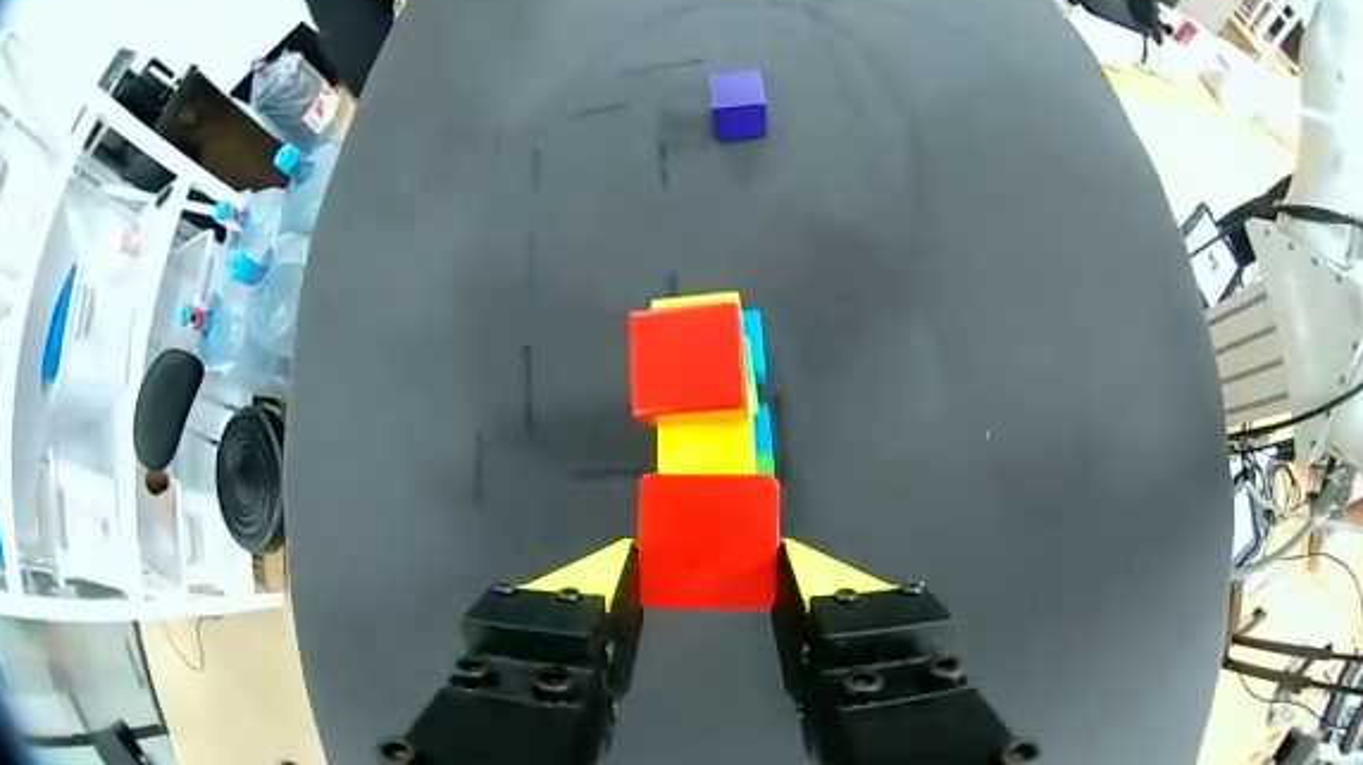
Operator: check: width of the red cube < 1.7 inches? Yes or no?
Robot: yes
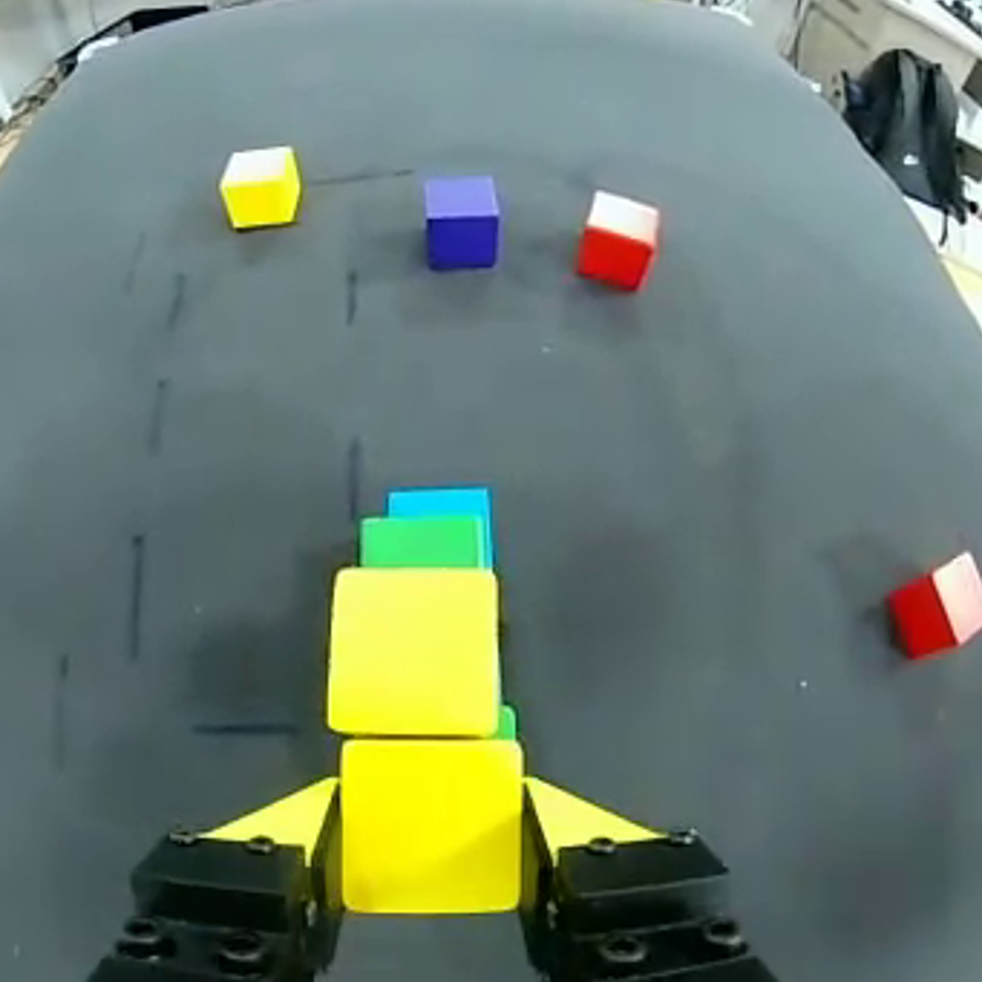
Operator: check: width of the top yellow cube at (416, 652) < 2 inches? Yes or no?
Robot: yes
